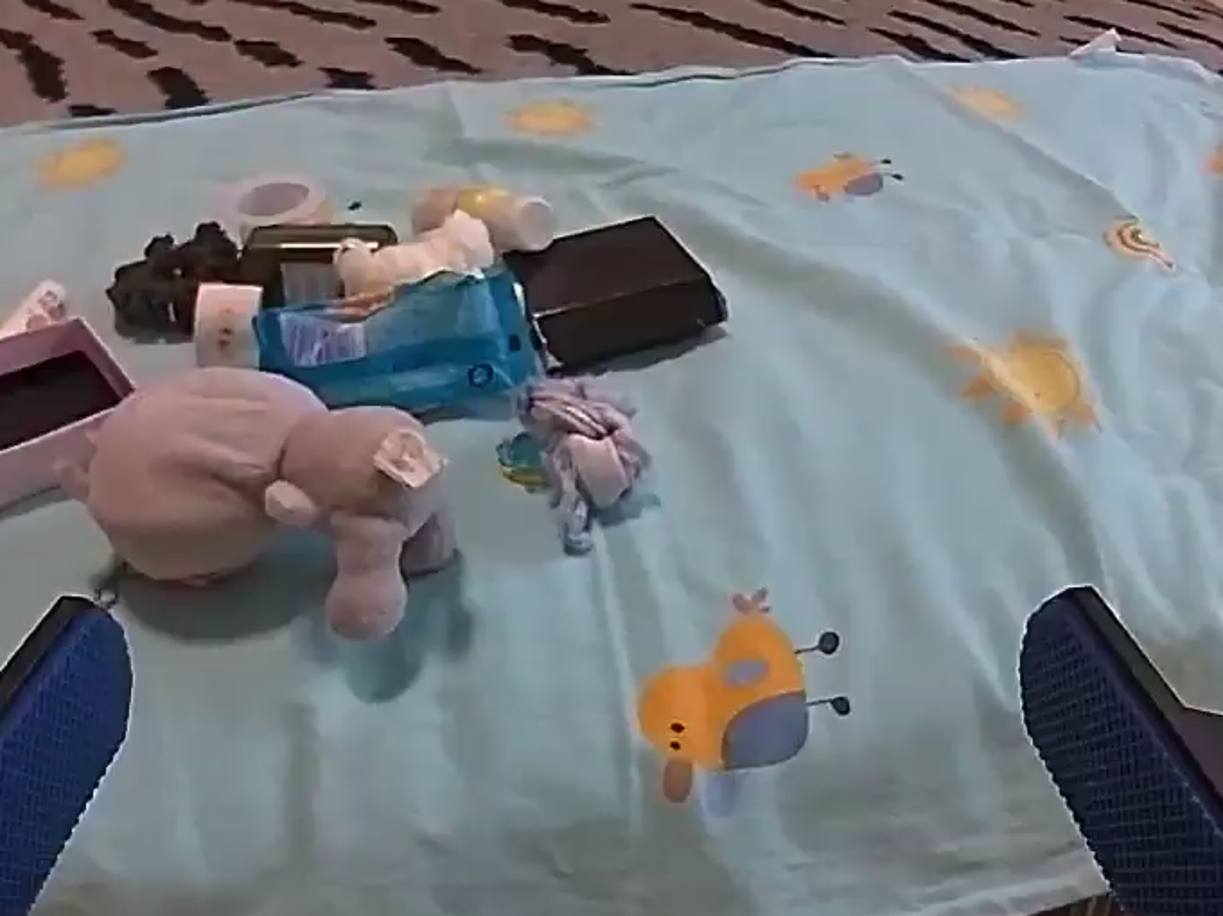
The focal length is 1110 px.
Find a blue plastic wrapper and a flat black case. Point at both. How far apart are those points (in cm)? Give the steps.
Blue plastic wrapper: pixel (397, 343), depth: about 38.8 cm
Flat black case: pixel (625, 293), depth: about 41.9 cm
Offset in the image plane: about 8.4 cm
Depth offset = 41.9 - 38.8 = 3.1 cm
Total distance = sqrt(offset in the image plane^2 + depth offset^2) = sqrt(8.4^2 + 3.1^2) = 9.0 cm
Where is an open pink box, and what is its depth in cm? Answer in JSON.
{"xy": [24, 410], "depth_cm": 38.7}
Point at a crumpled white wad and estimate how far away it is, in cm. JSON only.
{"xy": [415, 250], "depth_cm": 41.7}
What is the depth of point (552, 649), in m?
0.30
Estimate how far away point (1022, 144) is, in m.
0.61
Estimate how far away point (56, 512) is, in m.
0.35
